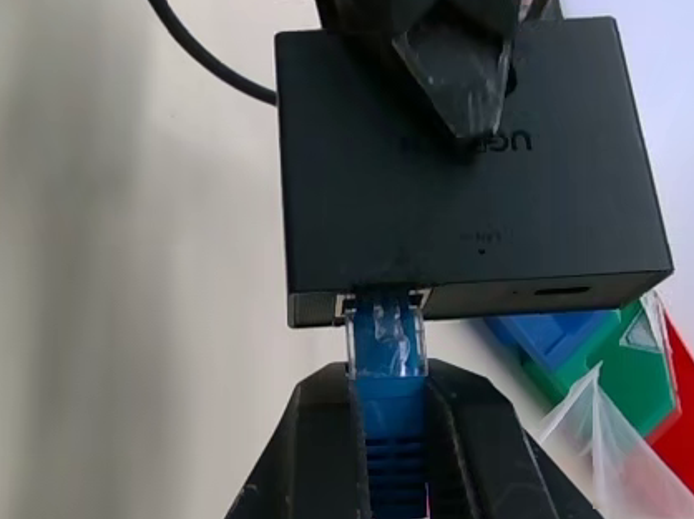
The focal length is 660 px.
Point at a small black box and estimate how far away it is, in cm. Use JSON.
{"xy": [543, 223], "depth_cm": 10.1}
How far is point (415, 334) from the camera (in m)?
0.093
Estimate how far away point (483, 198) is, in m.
0.102
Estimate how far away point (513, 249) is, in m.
0.100
